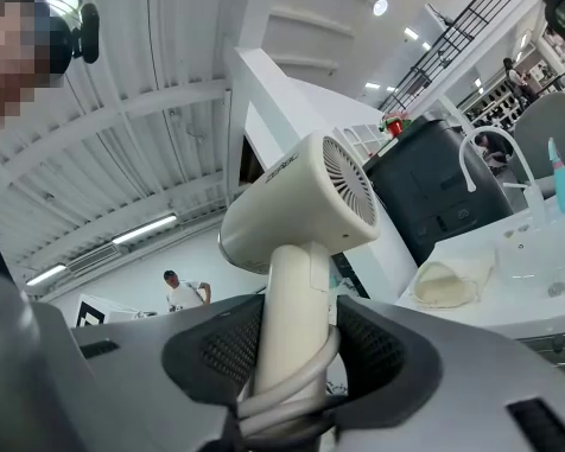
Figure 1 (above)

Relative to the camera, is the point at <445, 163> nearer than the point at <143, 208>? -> yes
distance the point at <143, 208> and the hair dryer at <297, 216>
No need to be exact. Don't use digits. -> three hundred fifty-two centimetres
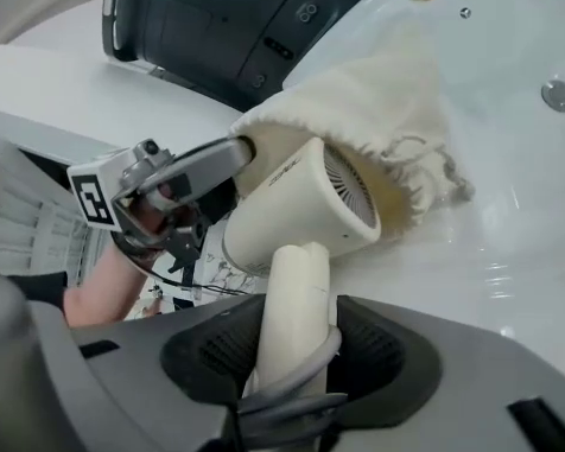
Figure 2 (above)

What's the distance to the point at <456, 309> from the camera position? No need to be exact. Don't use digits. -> ten centimetres
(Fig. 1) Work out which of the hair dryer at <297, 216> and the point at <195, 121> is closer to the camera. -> the hair dryer at <297, 216>
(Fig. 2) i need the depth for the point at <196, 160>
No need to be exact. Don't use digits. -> thirteen centimetres
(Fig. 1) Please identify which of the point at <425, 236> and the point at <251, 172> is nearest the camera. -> the point at <425, 236>
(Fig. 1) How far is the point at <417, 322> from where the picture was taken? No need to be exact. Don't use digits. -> six centimetres
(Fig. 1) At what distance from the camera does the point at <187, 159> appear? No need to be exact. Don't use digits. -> two hundred forty-three centimetres
